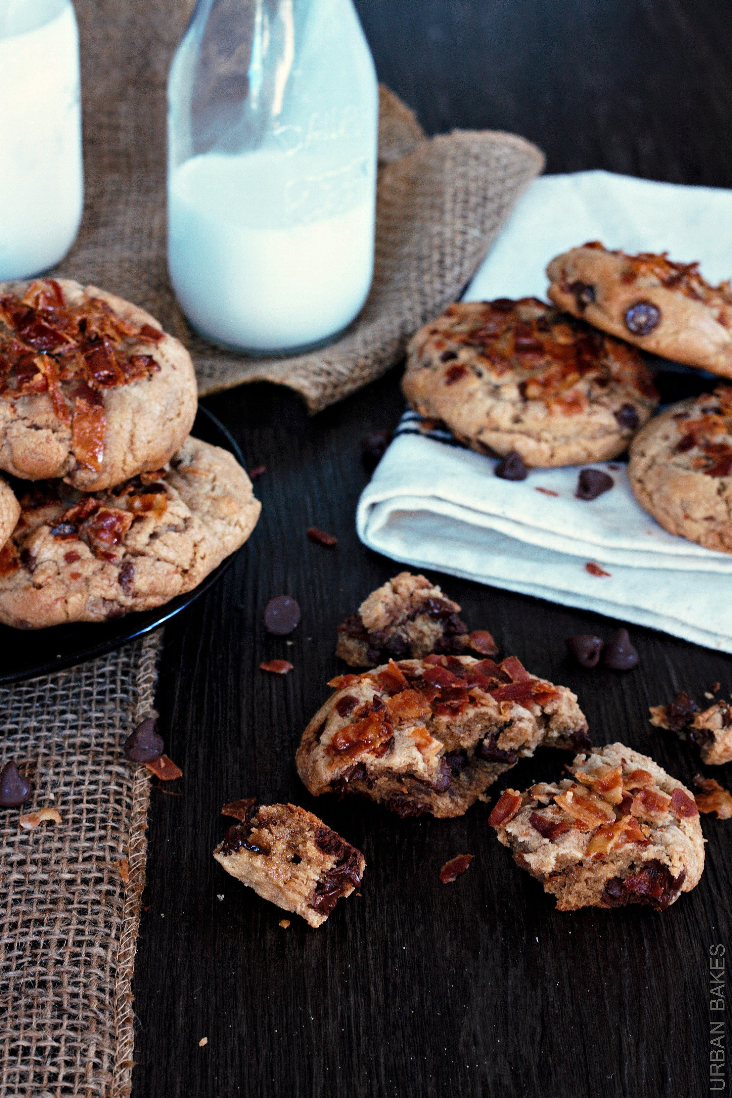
Relative to the camera, the broken cookie piece at (x=433, y=731) sits at a depth of 0.443 meters.
The camera's distance to the surface at (x=379, y=518) comes out to 0.519 meters.
The distance from the caramelized bacon piece at (x=363, y=736) to the broken cookie piece at (x=433, y=731) is 0.023 meters.
The caramelized bacon piece at (x=363, y=736) lies at roughly 0.431 meters from the camera.
The real-world distance between the surface at (x=200, y=779) and the surface at (x=259, y=680) is approximately 0.042 meters.
The surface at (x=259, y=680) appears at a camera distance of 0.477 meters.
